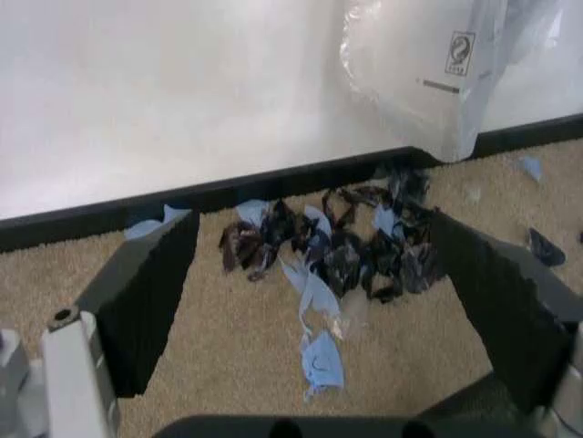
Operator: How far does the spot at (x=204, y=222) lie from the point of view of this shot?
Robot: I'd say 475 millimeters.
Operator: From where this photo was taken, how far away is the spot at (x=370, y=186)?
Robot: Somewhere near 533 millimeters.
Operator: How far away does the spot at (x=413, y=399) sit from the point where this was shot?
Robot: Close to 393 millimeters.
